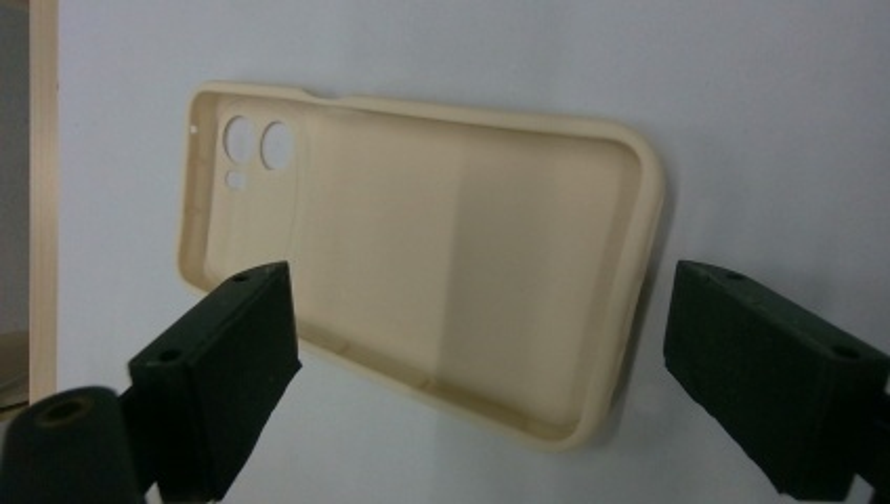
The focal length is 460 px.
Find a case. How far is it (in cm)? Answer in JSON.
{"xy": [420, 229], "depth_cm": 13.8}
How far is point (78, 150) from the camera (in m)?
0.23
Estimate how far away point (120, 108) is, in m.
0.21
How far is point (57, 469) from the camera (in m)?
0.05
